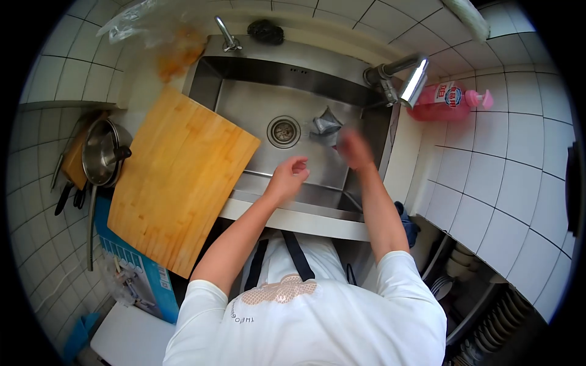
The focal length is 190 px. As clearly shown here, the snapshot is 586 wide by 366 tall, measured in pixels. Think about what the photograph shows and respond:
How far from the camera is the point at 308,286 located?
0.289 meters

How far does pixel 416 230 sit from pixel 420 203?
0.130 m

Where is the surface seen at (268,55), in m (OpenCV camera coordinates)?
(-0.062, -0.338, 0.384)

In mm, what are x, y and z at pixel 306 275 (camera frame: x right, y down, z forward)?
(29, 192, 389)

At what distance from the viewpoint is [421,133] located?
45.1 cm

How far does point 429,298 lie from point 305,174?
0.342m

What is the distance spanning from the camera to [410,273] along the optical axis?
25.2cm

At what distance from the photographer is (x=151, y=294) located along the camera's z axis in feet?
1.695

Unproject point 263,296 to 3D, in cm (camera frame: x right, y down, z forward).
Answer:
(-4.9, 17.5, 26.8)

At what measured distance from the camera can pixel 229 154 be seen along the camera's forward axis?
431 mm

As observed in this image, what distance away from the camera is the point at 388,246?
13.87 inches

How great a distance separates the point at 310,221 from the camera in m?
0.508

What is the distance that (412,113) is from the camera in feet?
1.403

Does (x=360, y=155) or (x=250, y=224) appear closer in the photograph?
(x=250, y=224)

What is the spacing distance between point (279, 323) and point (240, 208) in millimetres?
314

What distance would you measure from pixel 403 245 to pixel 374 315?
20.2cm

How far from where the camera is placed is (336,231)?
1.693ft

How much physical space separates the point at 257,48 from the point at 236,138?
0.251m

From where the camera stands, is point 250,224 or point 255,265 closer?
point 250,224

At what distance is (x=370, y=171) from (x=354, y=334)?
35.8cm
